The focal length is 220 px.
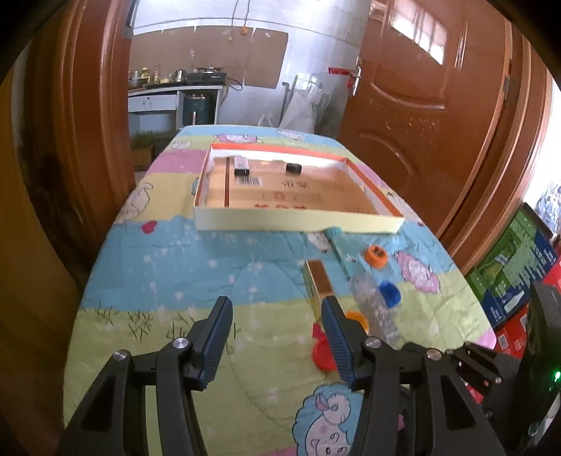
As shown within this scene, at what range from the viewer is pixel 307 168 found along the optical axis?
1.366 feet

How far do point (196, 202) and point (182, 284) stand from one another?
0.099 meters

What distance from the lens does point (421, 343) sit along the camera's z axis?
0.175m

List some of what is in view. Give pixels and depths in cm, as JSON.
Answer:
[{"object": "gold box", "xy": [317, 277], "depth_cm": 20.1}, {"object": "shallow orange-rimmed cardboard tray", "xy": [298, 223], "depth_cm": 26.0}]

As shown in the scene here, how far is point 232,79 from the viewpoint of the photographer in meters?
1.558

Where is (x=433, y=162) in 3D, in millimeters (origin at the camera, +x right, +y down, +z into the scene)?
(521, -277, 544)

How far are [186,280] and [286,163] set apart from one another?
1.052 feet

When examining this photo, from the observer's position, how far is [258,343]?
0.160 meters

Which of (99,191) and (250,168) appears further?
(250,168)

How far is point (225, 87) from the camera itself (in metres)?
1.421

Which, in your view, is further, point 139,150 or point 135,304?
point 139,150

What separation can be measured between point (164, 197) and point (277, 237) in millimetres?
172

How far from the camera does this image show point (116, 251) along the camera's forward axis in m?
0.189

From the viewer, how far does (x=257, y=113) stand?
1.829 meters

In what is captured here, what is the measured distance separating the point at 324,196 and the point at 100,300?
33.8cm

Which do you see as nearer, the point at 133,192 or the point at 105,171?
the point at 105,171

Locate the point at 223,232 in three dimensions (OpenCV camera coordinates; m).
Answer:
(-0.064, -0.015, 0.245)

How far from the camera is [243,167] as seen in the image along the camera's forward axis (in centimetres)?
33.7
